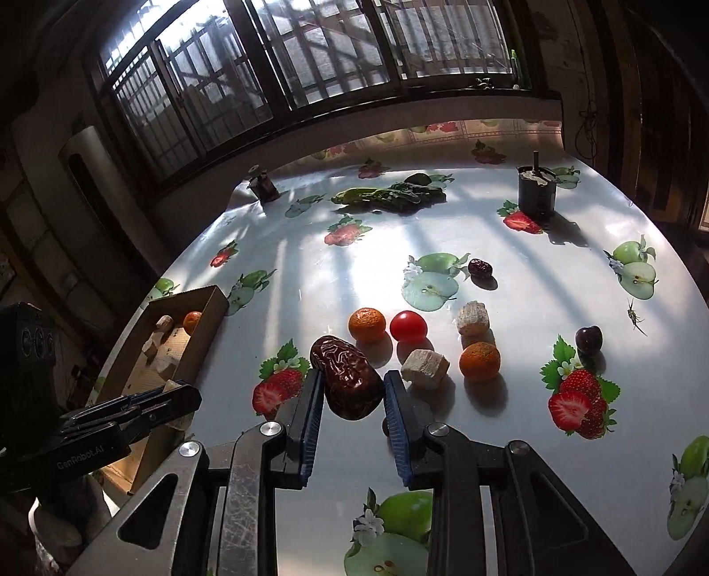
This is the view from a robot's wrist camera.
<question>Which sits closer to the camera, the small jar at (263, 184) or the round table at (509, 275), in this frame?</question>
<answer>The round table</answer>
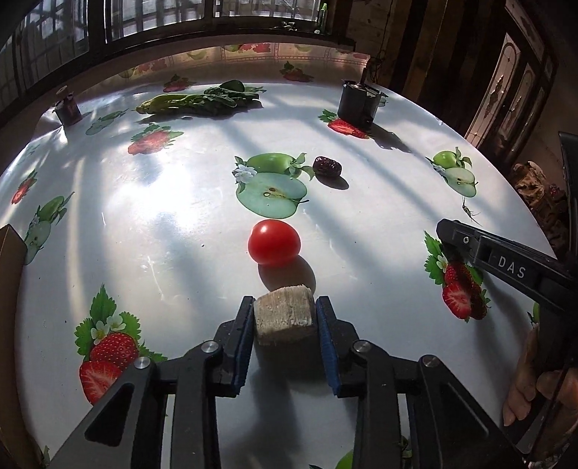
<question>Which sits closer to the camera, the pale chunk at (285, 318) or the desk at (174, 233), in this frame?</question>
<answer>The pale chunk</answer>
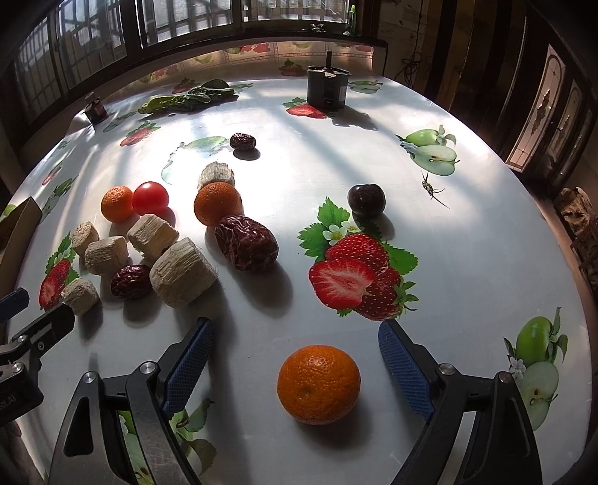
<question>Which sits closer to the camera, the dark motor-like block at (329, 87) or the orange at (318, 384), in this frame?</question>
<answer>The orange</answer>
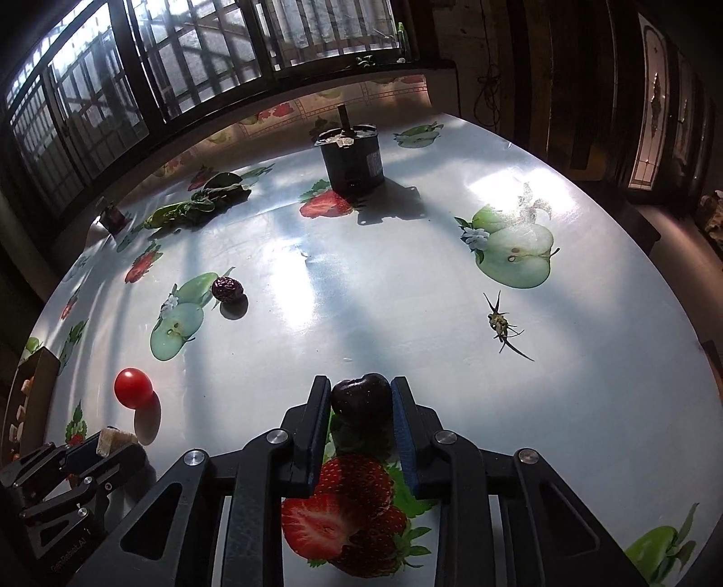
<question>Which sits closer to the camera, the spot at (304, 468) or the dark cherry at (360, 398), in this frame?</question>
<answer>The spot at (304, 468)</answer>
